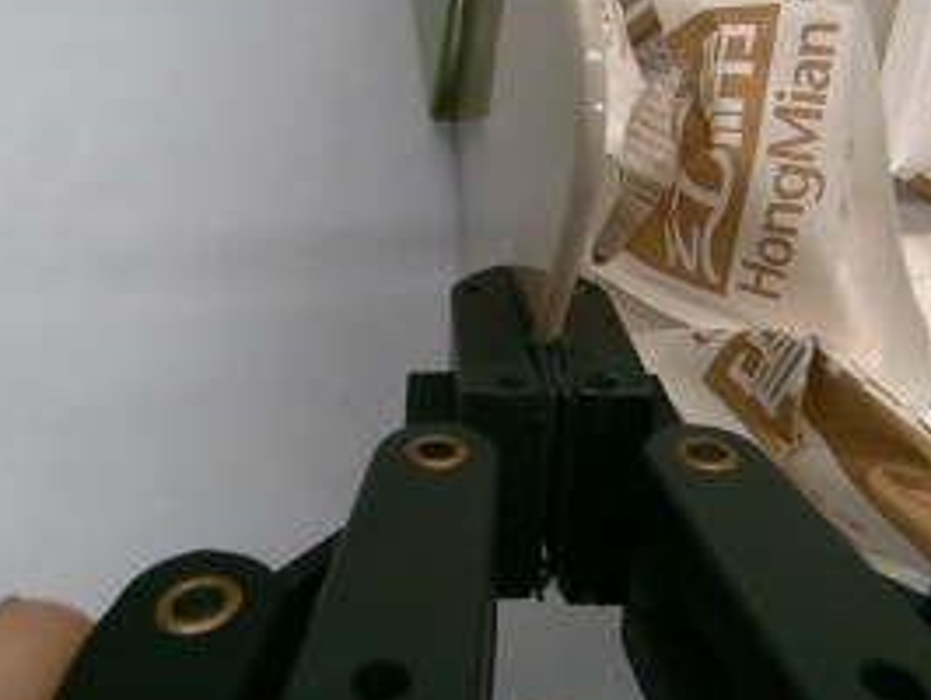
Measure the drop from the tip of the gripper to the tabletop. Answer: 0.055 m
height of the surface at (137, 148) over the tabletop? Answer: 0.000 m
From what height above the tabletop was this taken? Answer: 0.150 m
